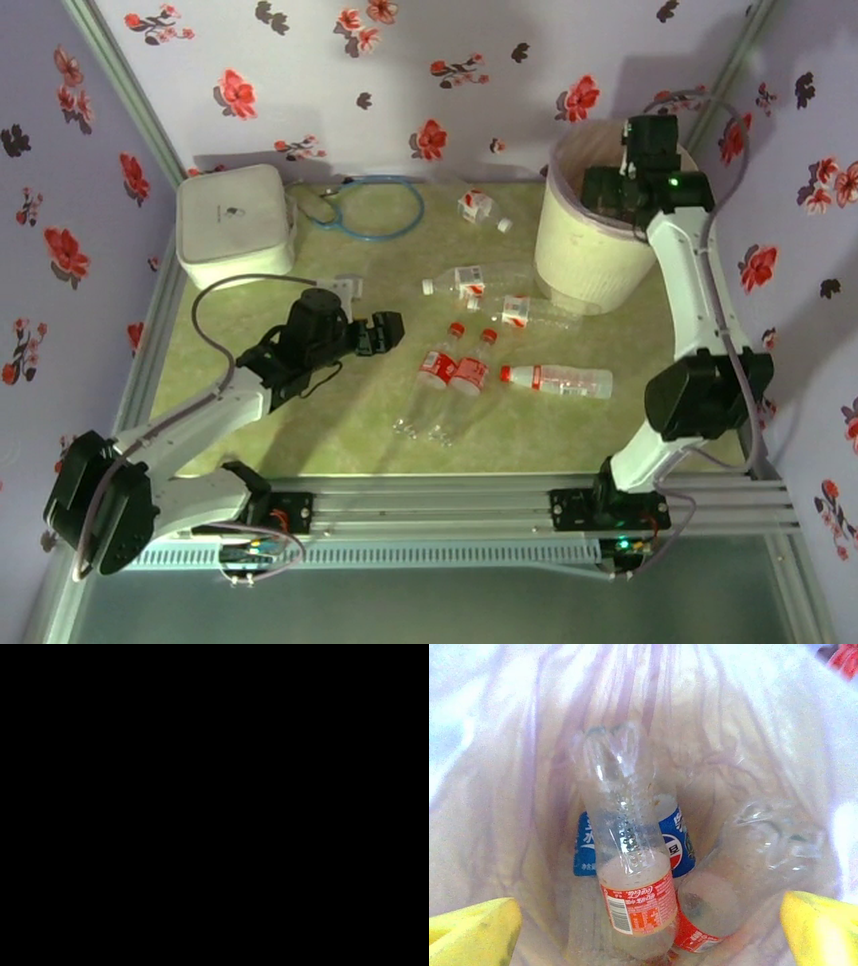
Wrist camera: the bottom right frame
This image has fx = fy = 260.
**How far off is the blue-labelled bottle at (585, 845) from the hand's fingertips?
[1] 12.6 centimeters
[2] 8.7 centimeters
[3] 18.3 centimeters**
[3] 18.3 centimeters

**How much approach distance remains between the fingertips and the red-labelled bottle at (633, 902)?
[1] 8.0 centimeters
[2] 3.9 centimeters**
[1] 8.0 centimeters

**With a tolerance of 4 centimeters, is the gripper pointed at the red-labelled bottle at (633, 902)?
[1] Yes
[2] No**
[2] No

